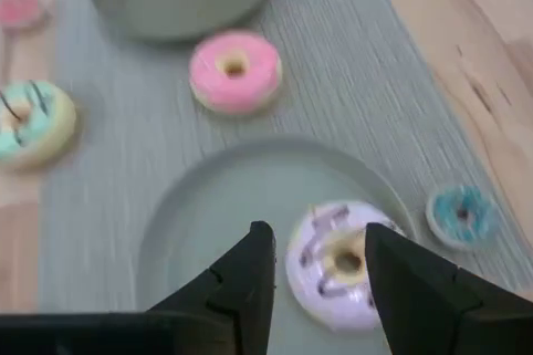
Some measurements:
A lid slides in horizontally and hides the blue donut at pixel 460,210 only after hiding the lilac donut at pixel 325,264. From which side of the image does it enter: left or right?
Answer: left
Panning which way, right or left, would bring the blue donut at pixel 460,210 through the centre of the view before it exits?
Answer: right
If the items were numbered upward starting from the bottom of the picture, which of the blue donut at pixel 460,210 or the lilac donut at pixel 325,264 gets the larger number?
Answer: the blue donut
